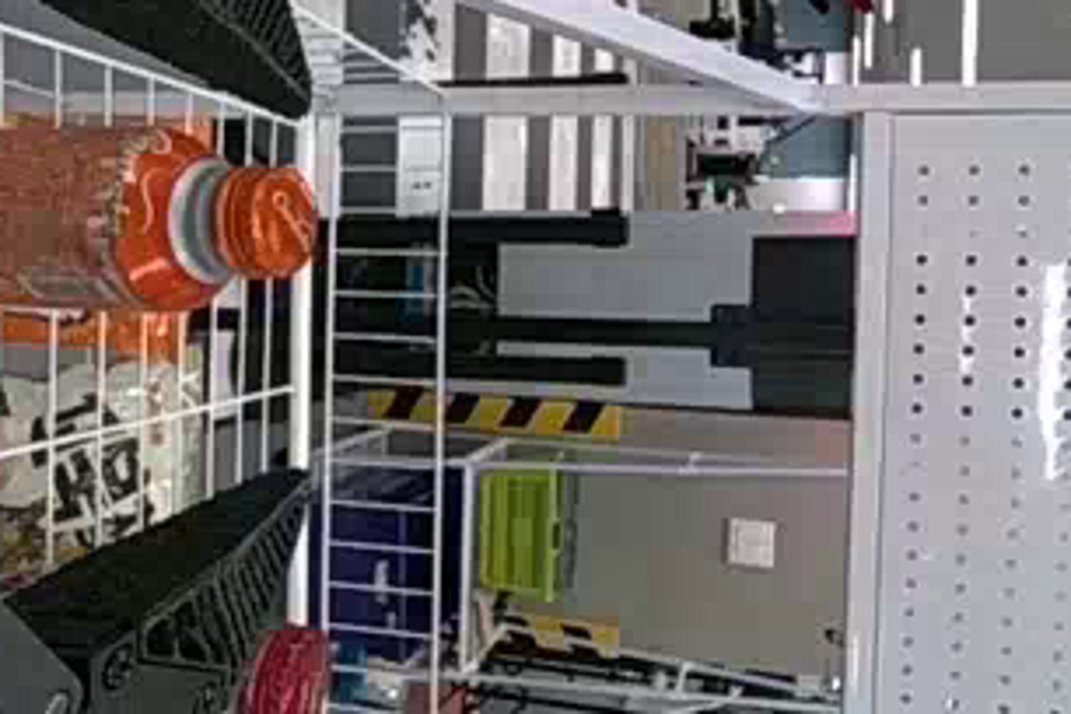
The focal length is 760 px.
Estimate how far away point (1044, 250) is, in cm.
39.5
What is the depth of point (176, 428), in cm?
50.3
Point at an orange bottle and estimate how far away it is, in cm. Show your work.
Position in the image: (124, 222)
Edges: (145, 127), (145, 309)
Size in pixels = 309 - 127 = 182 px
Real size ≈ 6.2 cm
Depth = focal length · real size / size in pixels = 760 · 6.2 / 182 = 25.9 cm
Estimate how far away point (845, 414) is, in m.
1.431
